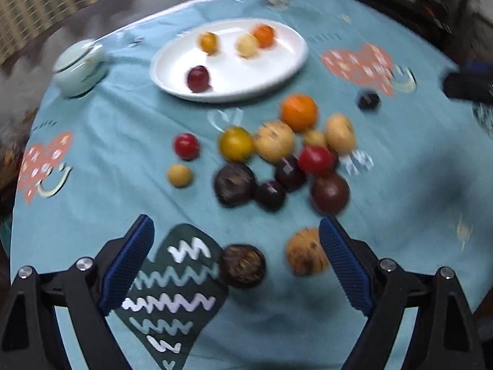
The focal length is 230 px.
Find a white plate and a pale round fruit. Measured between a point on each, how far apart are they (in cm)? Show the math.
White plate: pixel (236, 77), depth ≈ 34.1 cm
Pale round fruit: pixel (179, 174), depth ≈ 23.9 cm
Offset across the image ≈ 15.0 cm
Depth offset = 34.1 - 23.9 = 10.2 cm
Distance = √(offset across the image² + depth offset²) = √(15.0² + 10.2²) = 18.1 cm
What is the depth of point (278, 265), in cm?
18.7
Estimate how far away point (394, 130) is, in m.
0.26
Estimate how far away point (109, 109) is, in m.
0.35
